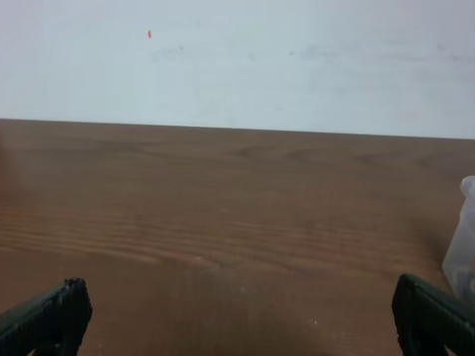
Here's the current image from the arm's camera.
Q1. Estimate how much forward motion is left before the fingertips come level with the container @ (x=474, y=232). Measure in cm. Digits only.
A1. 14.8

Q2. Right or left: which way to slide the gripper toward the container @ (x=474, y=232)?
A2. right

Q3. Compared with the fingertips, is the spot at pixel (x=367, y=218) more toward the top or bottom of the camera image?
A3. top

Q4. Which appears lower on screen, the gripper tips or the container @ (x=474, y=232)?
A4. the gripper tips

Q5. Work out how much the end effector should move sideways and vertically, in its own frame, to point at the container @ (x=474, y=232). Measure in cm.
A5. 20.0 right and 8.5 down

